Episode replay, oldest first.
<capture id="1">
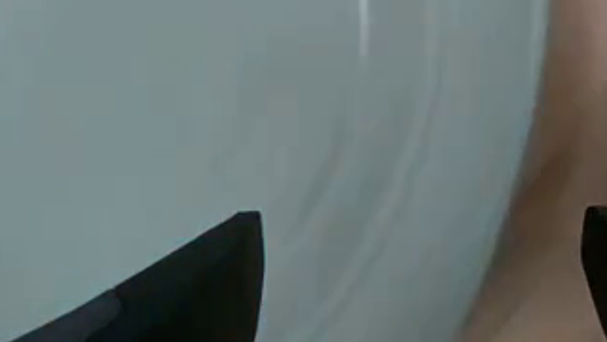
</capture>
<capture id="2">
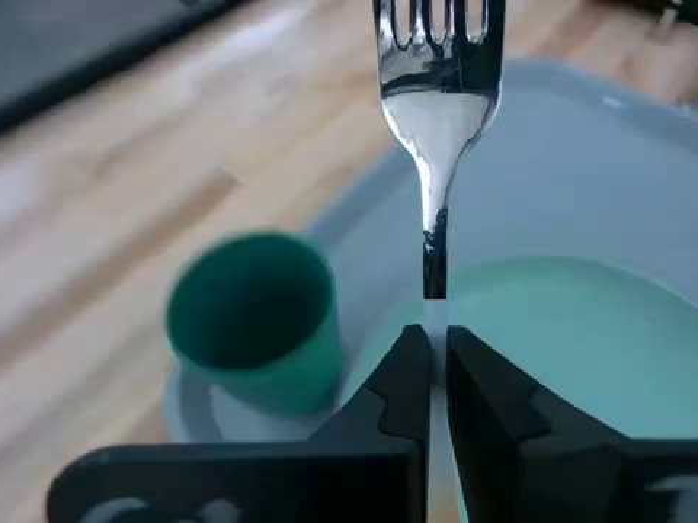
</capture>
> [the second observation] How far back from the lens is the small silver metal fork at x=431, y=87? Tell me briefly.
About 9.6 cm.
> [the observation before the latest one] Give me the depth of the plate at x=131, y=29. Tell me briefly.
Looks like 15.8 cm.
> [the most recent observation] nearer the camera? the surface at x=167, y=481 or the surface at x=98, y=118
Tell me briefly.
Should be the surface at x=167, y=481.
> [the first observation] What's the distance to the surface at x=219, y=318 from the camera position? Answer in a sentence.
I'd say 8.6 cm.
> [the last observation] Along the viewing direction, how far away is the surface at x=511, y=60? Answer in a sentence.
It's about 45.8 cm away.
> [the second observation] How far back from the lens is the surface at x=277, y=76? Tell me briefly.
Around 49.9 cm.
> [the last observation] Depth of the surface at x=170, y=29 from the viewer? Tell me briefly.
About 54.6 cm from the camera.
